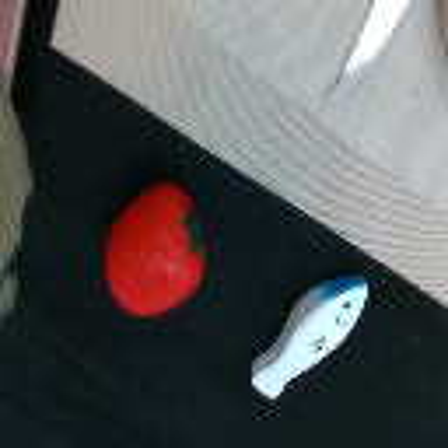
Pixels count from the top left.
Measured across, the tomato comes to 6.1 cm.
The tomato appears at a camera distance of 25.1 cm.
